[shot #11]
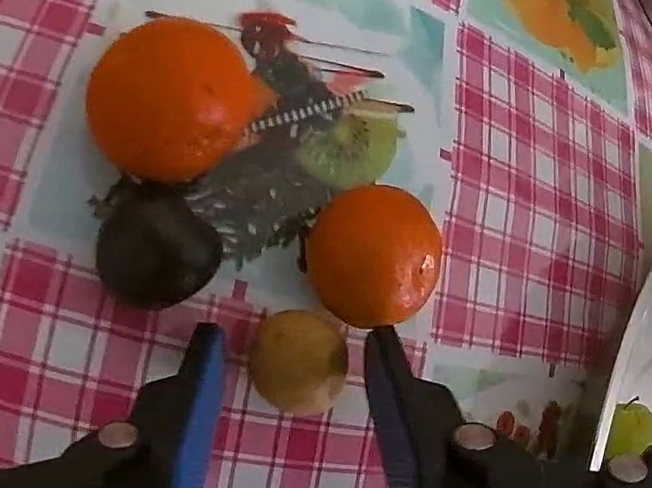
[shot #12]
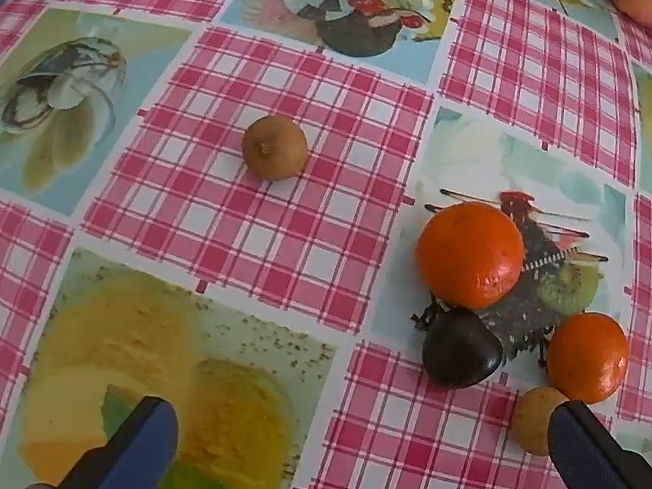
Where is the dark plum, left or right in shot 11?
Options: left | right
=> left
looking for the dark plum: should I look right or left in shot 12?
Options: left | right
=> right
